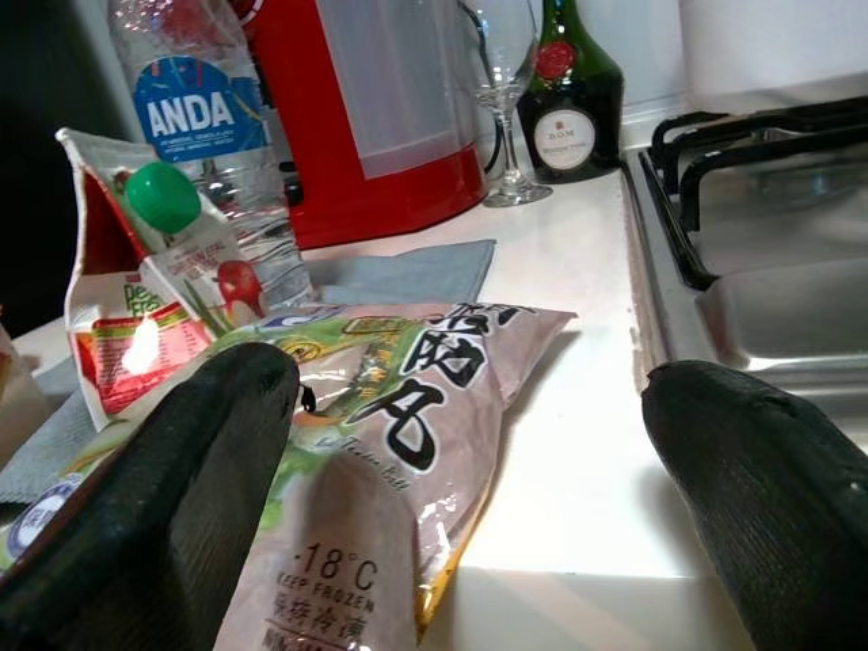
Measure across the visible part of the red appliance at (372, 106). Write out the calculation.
Actual span: about 15.4 cm
Edges: (282, 123), (459, 90)
Span in pixels = sqrt((459 - 282)^2 + (123 - 90)^2) = 180 px
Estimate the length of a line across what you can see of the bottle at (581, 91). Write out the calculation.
Actual span: about 8.3 cm
Edges: (527, 89), (621, 94)
Span in pixels = sqrt((621 - 527)^2 + (94 - 89)^2) = 94 px
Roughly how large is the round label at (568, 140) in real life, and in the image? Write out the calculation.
Actual span: about 5.3 cm
Edges: (535, 140), (594, 140)
Span in pixels = 594 - 535 = 59 px
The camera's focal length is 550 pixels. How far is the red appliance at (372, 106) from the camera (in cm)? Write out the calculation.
Distance = focal length * actual span / span in pixels = 550 * 15.4 / 180 = 47.1 cm
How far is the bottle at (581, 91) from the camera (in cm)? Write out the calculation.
Distance = focal length * actual span / span in pixels = 550 * 8.3 / 94 = 48.6 cm
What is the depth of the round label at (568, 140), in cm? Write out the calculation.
Distance = focal length * actual span / span in pixels = 550 * 5.3 / 59 = 49.4 cm
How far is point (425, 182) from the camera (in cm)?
45.8
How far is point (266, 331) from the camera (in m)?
0.216
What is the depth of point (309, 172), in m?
0.464
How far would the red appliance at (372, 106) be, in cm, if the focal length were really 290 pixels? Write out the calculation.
Distance = focal length * actual span / span in pixels = 290 * 15.4 / 180 = 24.8 cm
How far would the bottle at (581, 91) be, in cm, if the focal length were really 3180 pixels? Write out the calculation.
Distance = focal length * actual span / span in pixels = 3180 * 8.3 / 94 = 280.8 cm
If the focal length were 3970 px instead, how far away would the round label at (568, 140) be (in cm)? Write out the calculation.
Distance = focal length * actual span / span in pixels = 3970 * 5.3 / 59 = 356.6 cm
